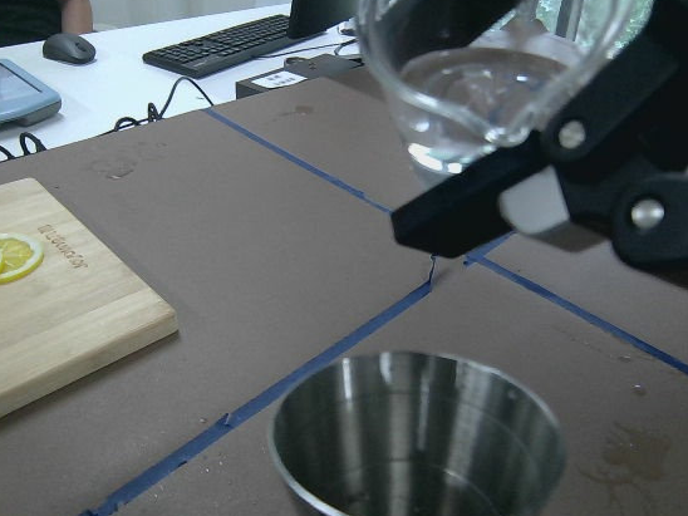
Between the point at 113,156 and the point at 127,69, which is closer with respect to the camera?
the point at 113,156

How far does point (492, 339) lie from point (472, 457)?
0.305 metres

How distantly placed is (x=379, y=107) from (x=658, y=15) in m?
0.692

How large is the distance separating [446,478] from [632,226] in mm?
69

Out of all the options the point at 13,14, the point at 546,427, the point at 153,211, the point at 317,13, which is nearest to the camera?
the point at 546,427

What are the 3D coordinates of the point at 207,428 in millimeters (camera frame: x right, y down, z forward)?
(-79, 99, 337)

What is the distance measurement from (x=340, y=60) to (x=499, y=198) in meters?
0.969

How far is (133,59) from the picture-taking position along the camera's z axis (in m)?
1.146

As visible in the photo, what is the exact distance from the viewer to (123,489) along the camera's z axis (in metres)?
0.302

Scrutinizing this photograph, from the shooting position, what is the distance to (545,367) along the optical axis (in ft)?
1.305

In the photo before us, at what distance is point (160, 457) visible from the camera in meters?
0.319

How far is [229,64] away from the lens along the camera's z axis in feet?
3.759

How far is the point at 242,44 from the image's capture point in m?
1.214

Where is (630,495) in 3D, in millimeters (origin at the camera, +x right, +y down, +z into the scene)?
(160, 133, 320)

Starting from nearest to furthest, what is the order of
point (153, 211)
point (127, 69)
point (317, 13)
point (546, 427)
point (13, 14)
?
point (546, 427)
point (153, 211)
point (317, 13)
point (127, 69)
point (13, 14)

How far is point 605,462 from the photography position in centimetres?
33.6

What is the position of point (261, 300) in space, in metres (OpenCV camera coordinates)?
(-0.061, 0.032, 0.434)

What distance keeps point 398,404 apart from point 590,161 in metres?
0.063

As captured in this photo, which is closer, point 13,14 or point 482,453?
point 482,453

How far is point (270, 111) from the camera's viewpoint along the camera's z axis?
729 millimetres

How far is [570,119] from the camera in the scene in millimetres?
98

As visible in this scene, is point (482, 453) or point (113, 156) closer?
point (482, 453)

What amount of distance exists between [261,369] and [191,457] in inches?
2.96
